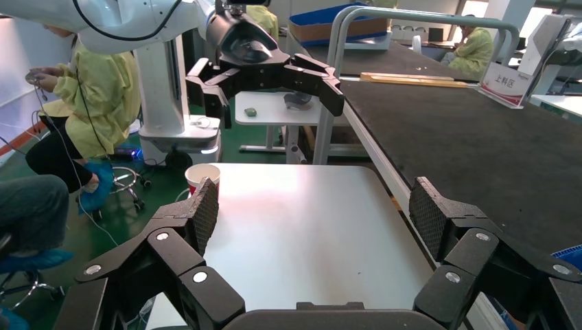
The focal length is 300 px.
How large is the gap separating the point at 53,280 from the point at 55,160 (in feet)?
1.955

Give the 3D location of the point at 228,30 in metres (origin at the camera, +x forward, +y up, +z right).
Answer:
(0.331, 0.153, -0.072)

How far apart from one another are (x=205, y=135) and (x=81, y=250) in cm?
107.6

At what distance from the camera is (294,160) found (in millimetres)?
1586

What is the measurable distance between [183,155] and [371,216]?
1858 millimetres

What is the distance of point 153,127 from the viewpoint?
7.229 feet

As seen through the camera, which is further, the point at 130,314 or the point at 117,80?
the point at 117,80

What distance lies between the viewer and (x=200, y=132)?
90.84 inches

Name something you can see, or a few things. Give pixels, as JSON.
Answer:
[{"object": "paper cup", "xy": [202, 175]}]

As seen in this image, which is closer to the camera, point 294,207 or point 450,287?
point 450,287

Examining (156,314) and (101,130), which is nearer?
(156,314)

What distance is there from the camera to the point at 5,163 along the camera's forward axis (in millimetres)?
2298

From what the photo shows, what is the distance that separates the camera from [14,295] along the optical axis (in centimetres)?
137.5

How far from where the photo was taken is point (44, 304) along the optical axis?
135.0 centimetres

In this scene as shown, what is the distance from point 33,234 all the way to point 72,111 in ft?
2.041

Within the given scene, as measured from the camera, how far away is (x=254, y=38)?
1.127 ft

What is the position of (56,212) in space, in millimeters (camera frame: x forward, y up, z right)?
(1281, -192, -1022)

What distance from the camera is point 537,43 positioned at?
3163 mm
